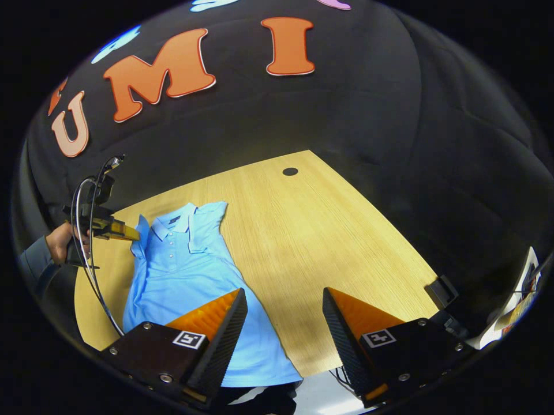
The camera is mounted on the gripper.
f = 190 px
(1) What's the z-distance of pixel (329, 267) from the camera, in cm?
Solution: 32.0 cm
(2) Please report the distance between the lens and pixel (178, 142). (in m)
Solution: 0.517 m
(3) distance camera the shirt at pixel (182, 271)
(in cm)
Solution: 34.5 cm
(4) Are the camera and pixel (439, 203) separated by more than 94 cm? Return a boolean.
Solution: false
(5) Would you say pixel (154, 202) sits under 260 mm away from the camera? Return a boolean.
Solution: false
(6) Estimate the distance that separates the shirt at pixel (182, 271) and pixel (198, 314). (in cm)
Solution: 30.6 cm
